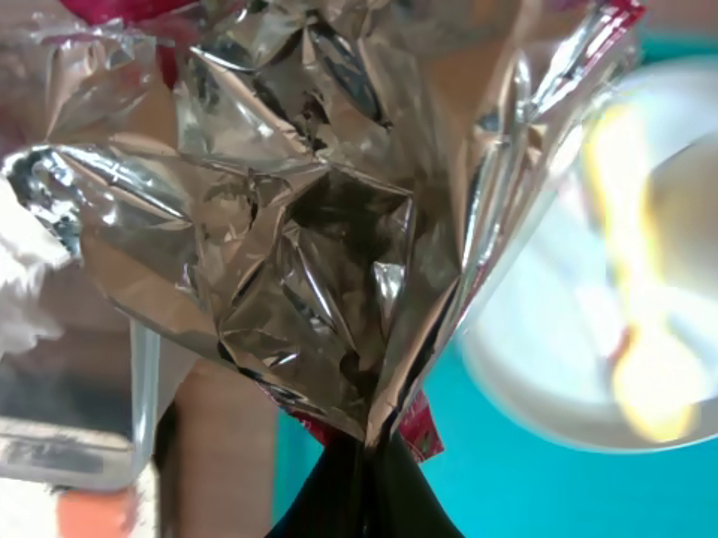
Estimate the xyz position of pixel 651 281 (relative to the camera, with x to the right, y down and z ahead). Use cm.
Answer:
(13.9, 0.6, 22.7)

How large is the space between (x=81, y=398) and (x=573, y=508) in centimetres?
30.1

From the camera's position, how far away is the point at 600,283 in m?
0.234

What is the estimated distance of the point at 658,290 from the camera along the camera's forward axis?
8.99 inches

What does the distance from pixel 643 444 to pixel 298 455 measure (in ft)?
0.631

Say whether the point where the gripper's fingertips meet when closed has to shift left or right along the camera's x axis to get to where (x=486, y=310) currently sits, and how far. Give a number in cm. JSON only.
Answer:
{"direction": "right", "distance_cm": 6.3}

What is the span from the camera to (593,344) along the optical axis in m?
0.248

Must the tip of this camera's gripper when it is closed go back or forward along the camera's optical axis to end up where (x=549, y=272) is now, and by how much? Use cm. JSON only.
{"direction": "forward", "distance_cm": 14.1}

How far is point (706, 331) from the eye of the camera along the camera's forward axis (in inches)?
9.38

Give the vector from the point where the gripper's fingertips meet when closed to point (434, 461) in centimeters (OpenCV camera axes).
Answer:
(4.4, 7.9, 19.0)

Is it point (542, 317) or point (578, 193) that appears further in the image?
point (542, 317)

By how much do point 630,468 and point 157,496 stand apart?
0.287 m

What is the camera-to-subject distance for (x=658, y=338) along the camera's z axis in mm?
240

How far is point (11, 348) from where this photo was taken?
0.232 metres

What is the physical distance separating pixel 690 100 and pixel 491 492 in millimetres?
232

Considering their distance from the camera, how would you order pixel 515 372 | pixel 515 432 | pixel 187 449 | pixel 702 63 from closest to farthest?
pixel 702 63, pixel 515 372, pixel 515 432, pixel 187 449

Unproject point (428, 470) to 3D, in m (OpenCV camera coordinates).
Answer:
(0.041, 0.120, 0.287)

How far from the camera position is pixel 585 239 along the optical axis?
0.222 meters

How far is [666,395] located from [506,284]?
4.23 inches

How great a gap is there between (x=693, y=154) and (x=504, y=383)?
0.455 ft

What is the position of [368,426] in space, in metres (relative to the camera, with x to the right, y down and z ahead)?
(0.002, 0.025, 0.076)

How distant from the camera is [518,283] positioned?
23.8 centimetres

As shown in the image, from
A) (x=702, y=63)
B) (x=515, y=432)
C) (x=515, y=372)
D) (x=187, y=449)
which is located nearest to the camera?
(x=702, y=63)

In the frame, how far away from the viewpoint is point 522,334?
24.6cm

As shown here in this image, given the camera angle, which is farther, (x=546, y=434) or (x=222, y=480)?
(x=222, y=480)

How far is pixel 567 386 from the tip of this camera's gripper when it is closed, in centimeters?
19.6
